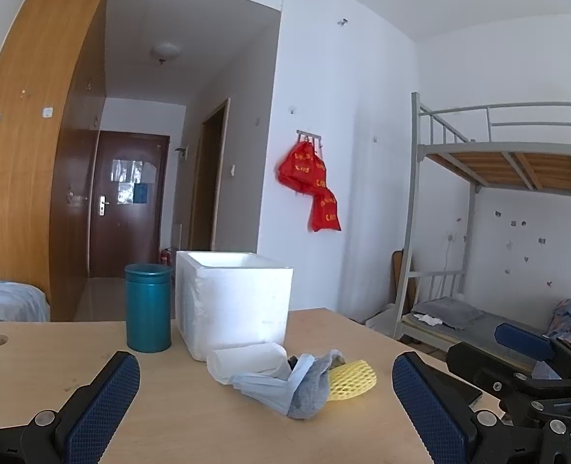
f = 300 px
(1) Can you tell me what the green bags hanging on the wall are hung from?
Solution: The bags are red, hung from a wall hook rack.
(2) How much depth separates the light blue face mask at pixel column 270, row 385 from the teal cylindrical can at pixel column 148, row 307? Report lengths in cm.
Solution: Approx. 11.7 centimeters
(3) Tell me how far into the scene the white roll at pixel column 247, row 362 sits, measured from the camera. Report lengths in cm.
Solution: Approx. 41.6 centimeters
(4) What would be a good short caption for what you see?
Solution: Cluttered desk in a dorm-style room with a bunk bed
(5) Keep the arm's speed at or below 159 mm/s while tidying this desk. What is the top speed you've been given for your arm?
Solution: 159 mm/s
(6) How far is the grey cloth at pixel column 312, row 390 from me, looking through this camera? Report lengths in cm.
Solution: Approx. 34.8 centimeters
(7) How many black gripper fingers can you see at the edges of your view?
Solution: There are two black gripper fingers in view.
